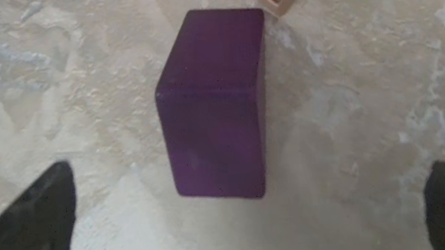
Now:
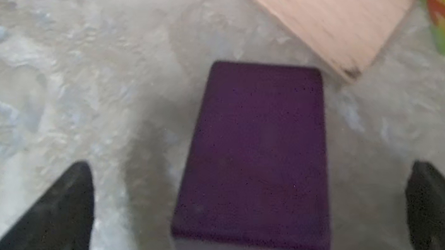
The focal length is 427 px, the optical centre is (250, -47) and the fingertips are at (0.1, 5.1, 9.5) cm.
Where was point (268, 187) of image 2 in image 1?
[217, 68]
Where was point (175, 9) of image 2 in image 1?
out of view
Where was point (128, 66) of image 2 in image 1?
[128, 20]
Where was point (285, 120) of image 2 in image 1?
[233, 35]
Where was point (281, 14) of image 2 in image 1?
out of view
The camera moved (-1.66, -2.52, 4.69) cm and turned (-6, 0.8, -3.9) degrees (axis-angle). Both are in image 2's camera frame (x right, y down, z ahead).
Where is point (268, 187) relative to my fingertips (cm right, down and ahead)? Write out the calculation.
Same point in image 1: (217, 68)
Lens distortion: small
Without the rotation = (217, 68) rotated by (6, -0.8, 3.9) degrees = (206, 19)
Disparity in y = 19 - 187 = -168 px
Pixels from centre = 19 - (-47) = 66 px
Depth = (focal length * move down - pixels from centre * move ahead) / disparity = (427 * (-2.52) - 66 * 4.69) / (-168) = (-1076.04 - 309.54) / (-168) = -1385.58 / (-168) = 8.2 cm
Right of the camera ≈ 0.3 cm
Down from the camera ≈ 4.2 cm
Offset = (right, down, depth) - fingertips = (0.3, 4.2, 8.2) - (0.1, 5.1, 9.5) = (0.2, -0.9, -1.3) cm
Between the fingers? maybe
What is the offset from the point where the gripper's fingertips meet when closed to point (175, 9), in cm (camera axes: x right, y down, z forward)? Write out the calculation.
Same point in image 1: out of view, so can't triangulate
Estimated depth ≈ 11.8 cm
Right of the camera ≈ -2.1 cm
Down from the camera ≈ 1.4 cm
Offset = (right, down, depth) - fingertips = (-2.1, 1.4, 11.8) - (0.1, 5.1, 9.5) = (-2.2, -3.7, 2.3) cm
Between the fingers? no
